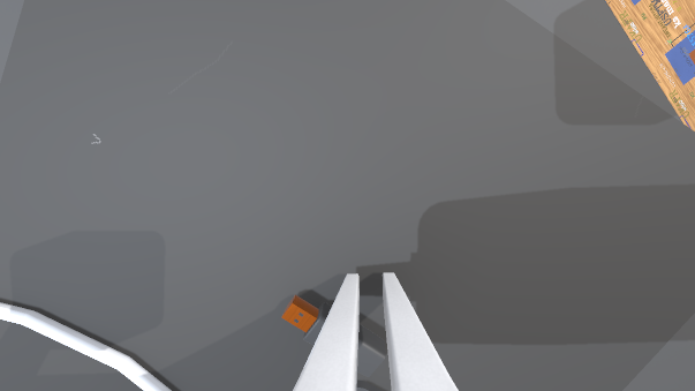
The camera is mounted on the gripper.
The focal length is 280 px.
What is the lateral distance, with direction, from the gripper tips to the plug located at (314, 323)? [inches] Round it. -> Something like 1 inch left.
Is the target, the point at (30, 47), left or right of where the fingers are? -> Pretty sure it's left.
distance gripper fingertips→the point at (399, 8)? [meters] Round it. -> It's 0.10 meters.
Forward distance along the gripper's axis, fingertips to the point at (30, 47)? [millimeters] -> Roughly 6 millimeters ahead of the tips.
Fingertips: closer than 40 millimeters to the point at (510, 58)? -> No.
